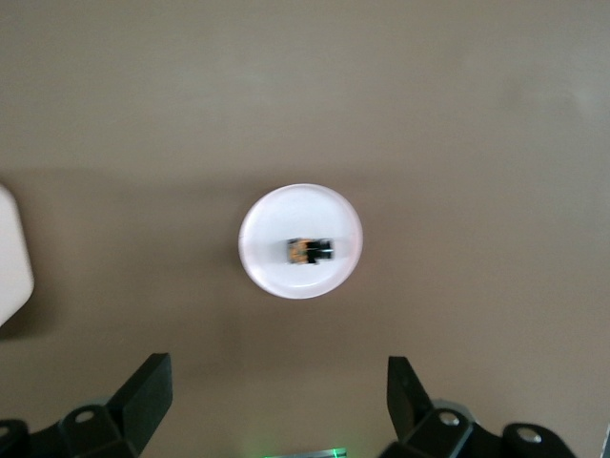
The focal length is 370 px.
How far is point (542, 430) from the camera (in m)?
0.098
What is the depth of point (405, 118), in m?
0.556
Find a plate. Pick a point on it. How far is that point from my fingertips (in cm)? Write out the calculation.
Where the fingertips would meet: pixel (283, 365), depth ≈ 16.4 cm
Plate: pixel (303, 210), depth ≈ 57.3 cm
Ahead = object depth - fingertip depth = 57.3 - 16.4 = 40.9 cm
Right of the fingertips ≈ 0.5 cm
Down from the fingertips ≈ -9.1 cm
Total distance = √(ahead² + right² + down²) = √(40.9² + 0.5² + (-9.1)²) = 41.9 cm
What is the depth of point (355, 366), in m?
0.661
